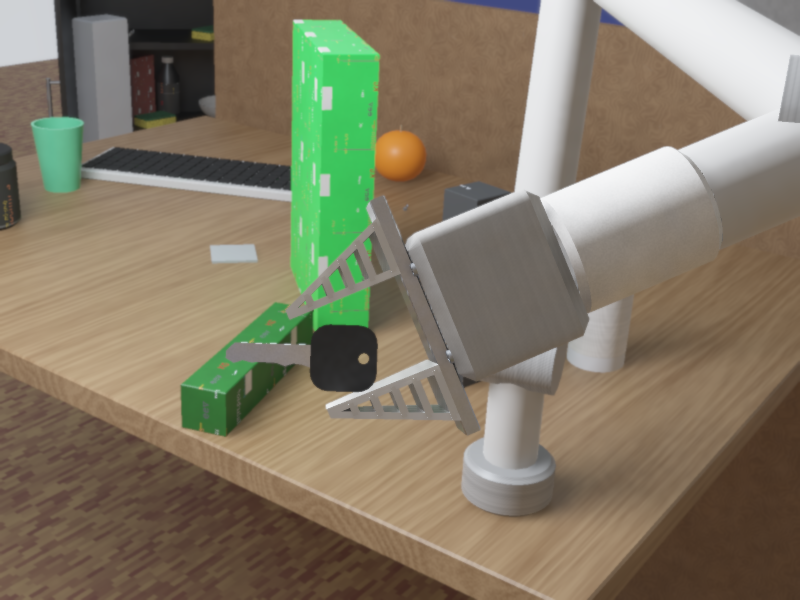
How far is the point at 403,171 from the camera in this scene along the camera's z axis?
1.583 metres

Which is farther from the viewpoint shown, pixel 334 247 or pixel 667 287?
pixel 667 287

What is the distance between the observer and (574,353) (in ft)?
3.480

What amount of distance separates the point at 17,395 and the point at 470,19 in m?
1.497

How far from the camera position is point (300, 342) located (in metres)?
1.036

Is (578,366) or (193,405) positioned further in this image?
(578,366)

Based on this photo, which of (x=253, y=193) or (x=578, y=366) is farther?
(x=253, y=193)

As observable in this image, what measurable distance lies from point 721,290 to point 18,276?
81.1 centimetres

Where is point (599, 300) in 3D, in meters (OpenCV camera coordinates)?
(0.073, 0.000, 0.394)

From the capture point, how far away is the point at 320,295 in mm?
1075

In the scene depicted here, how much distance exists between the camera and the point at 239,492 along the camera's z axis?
2.188 metres

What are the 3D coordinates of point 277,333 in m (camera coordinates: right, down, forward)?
(-0.114, 0.031, 0.999)

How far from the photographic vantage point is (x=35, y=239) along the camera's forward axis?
1314 mm

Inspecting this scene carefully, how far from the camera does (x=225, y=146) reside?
5.749 ft

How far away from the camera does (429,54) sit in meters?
1.666

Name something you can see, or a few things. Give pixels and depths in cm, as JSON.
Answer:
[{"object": "box", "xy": [332, 159], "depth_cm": 102.3}, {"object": "key", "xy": [322, 356], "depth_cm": 39.7}]

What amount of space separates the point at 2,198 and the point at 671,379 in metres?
0.824

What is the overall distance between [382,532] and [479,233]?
46.6 cm
